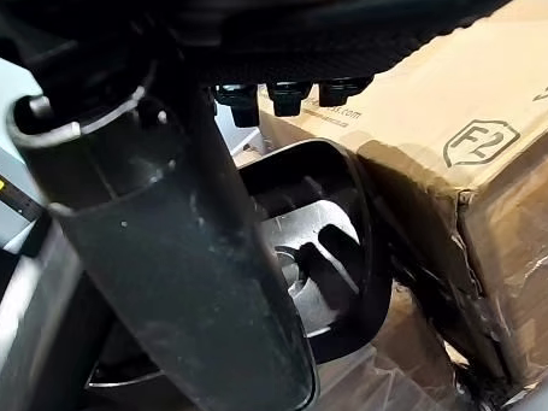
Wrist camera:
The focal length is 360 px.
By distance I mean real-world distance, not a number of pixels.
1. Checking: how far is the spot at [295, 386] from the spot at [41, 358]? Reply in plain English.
Roughly 11.8 cm in a straight line.
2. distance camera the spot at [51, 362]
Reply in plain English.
It's about 14.3 cm away.
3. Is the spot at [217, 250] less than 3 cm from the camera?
nope
